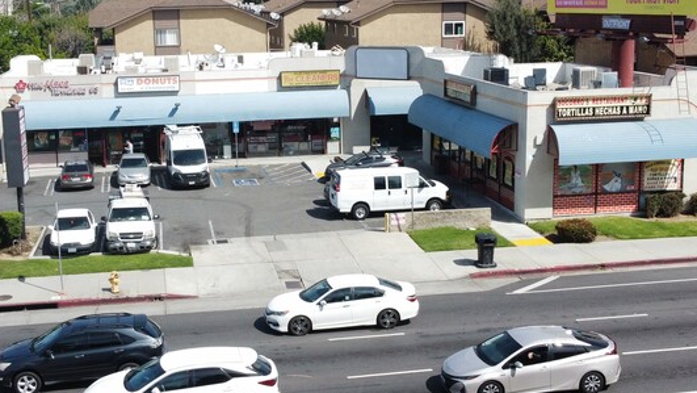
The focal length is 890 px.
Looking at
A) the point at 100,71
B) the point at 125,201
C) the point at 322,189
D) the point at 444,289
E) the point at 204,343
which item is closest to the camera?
the point at 204,343

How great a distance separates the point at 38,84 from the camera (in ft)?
154

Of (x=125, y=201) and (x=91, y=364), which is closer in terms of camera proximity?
(x=91, y=364)

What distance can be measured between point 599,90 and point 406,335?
16.7m

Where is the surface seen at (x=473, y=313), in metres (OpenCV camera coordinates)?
(3.52, 3.32, 25.67)

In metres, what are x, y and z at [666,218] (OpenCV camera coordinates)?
(12.60, 0.87, 36.31)

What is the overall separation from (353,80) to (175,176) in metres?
12.5

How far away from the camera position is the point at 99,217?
36.9 metres

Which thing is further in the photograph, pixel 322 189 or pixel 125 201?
pixel 322 189

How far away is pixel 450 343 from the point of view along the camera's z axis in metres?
23.0

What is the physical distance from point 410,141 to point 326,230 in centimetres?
1769

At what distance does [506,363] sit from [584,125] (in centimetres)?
1871

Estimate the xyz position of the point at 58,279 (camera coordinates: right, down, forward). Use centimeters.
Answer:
(-962, 274, 2902)

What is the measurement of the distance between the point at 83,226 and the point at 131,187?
31.1ft

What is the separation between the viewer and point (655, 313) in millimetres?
25335

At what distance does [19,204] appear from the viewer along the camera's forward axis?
3375 cm

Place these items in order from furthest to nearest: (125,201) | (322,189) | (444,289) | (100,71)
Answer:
(100,71) > (322,189) > (125,201) > (444,289)

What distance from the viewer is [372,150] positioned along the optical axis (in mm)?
49631

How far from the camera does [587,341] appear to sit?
65.2ft

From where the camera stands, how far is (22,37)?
75.8 metres

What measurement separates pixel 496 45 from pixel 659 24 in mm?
32933

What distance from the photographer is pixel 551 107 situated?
117ft

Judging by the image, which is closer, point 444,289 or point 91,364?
point 91,364
